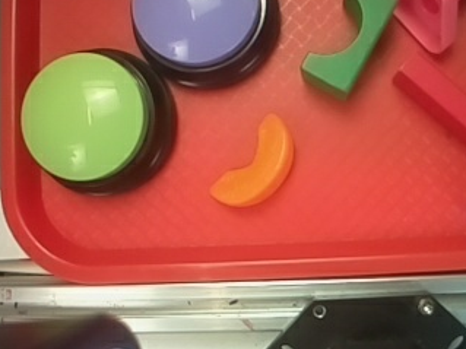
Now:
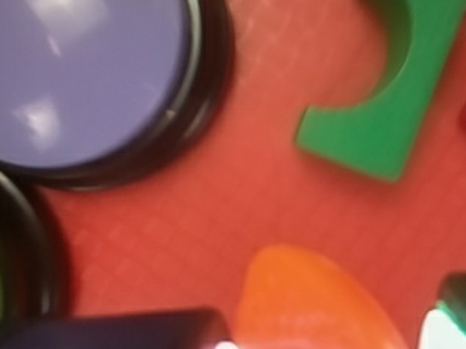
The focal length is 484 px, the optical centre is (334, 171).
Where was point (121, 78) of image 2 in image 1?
[227, 29]
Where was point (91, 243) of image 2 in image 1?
[191, 119]
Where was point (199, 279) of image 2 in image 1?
[243, 146]
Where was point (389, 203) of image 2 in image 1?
[349, 120]
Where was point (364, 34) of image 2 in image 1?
[346, 30]
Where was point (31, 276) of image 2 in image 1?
[162, 124]
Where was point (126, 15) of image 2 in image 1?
[233, 2]
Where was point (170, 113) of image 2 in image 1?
[241, 52]
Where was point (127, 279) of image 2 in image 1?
[206, 140]
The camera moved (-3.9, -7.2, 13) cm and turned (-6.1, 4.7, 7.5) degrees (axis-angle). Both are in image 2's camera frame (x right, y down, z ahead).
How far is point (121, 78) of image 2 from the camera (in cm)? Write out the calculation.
Same point in image 1: (227, 29)
Lens distortion: small
With the camera's turn undone = (227, 29) rotated by (6.1, -4.7, -7.5) degrees = (157, -14)
Shift in y = -14 - 78 = -92 px
Pixels from centre = -14 - 171 = -185 px
Depth = (focal length * move down - pixels from centre * move ahead) / shift = (484 * (-7.2) - (-185) * 13) / (-92) = (-3484.8 - (-2405)) / (-92) = -1079.8 / (-92) = 11.7 cm
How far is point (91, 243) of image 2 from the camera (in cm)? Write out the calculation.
Same point in image 1: (191, 119)
Lens distortion: too large to triangulate
Estimated depth ~ 14.9 cm
